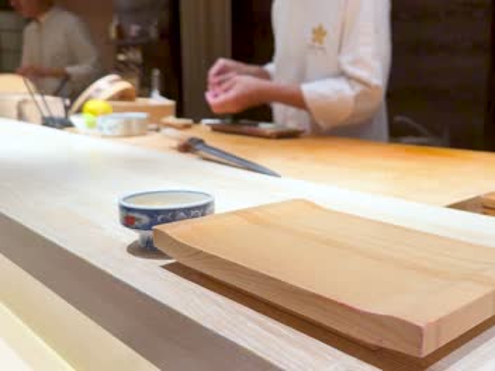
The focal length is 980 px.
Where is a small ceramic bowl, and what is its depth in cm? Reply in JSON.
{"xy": [162, 211], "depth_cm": 78.4}
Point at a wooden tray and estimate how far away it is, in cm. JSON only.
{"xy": [357, 271], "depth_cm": 69.8}
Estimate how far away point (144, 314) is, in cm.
72.2
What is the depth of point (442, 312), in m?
0.650
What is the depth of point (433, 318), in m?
0.644
